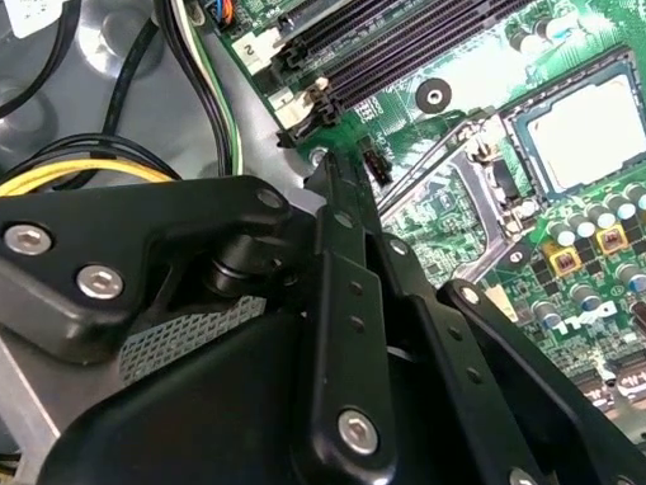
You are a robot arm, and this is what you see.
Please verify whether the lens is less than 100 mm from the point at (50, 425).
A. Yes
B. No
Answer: A
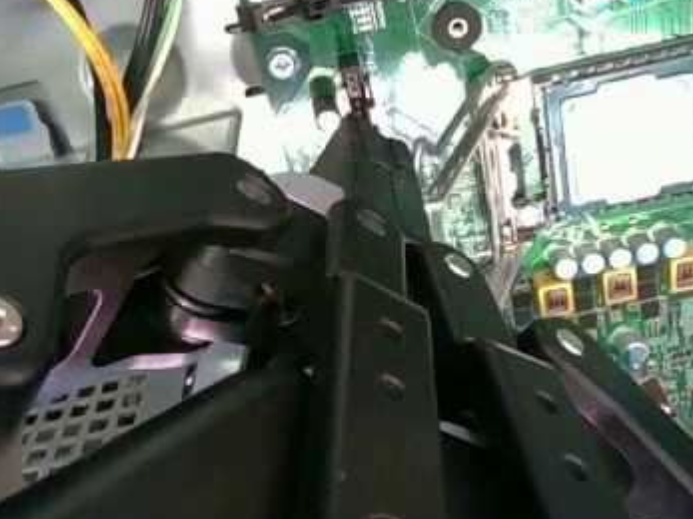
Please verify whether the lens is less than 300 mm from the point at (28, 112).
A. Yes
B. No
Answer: A
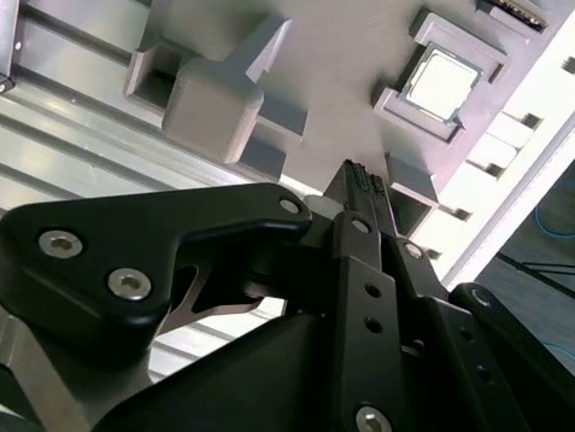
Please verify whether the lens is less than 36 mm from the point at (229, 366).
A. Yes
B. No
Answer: B
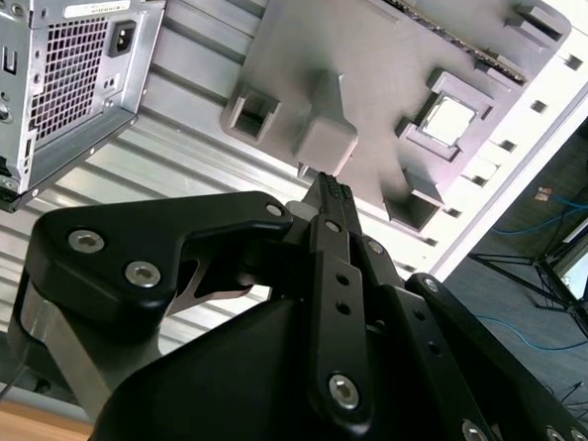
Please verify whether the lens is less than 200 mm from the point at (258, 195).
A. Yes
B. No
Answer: A
